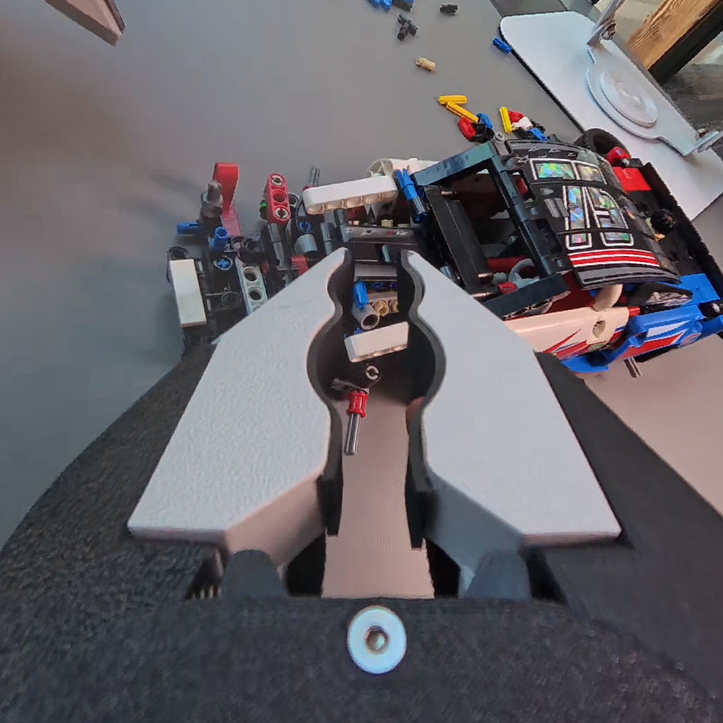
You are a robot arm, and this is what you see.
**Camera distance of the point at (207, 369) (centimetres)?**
Approximately 9.2 cm.

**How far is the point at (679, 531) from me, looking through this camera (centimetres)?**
About 6.6 cm from the camera.

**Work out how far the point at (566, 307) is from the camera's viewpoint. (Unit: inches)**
Estimated at 8.2 in.

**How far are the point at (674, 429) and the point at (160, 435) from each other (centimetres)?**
Estimated: 27.8 cm.

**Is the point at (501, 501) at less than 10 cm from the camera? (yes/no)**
Yes

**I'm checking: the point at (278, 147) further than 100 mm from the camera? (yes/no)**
Yes

